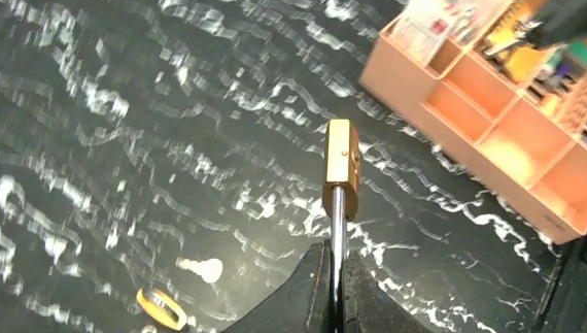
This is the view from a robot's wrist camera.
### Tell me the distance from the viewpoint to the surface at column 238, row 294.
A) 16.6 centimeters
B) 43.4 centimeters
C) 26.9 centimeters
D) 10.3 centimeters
B

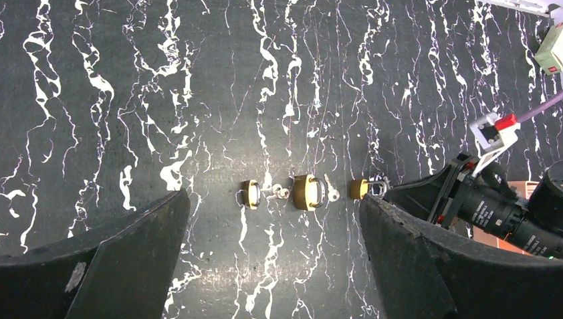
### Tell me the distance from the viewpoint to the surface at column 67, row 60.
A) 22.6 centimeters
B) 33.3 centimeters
B

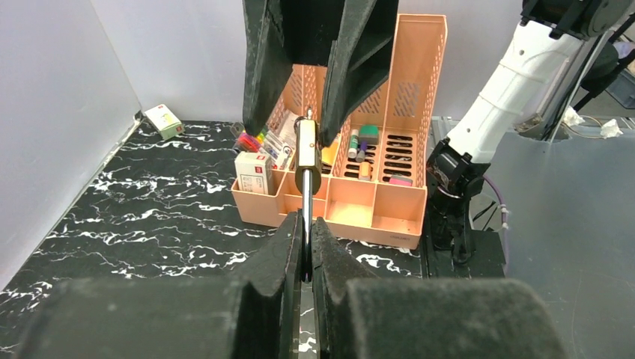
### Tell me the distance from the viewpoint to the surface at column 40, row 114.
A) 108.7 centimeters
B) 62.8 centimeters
B

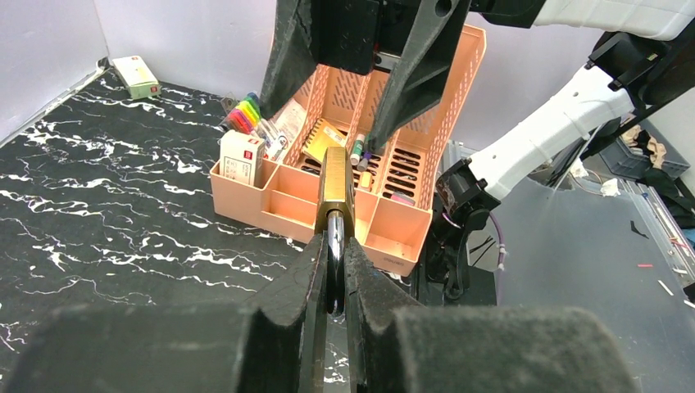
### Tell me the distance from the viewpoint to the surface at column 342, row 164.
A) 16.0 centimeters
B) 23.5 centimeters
A

